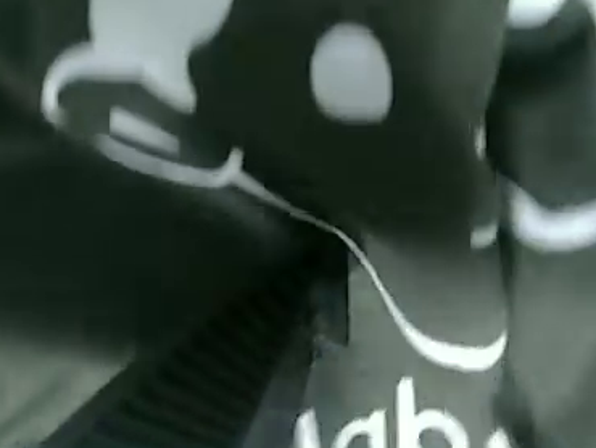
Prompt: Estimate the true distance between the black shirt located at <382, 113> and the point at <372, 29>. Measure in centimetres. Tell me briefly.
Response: Looks like 1.2 centimetres.

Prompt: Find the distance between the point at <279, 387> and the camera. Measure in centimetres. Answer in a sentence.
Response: Its depth is about 10.4 centimetres.

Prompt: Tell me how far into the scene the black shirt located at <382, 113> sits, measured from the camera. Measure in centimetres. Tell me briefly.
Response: About 10.5 centimetres.

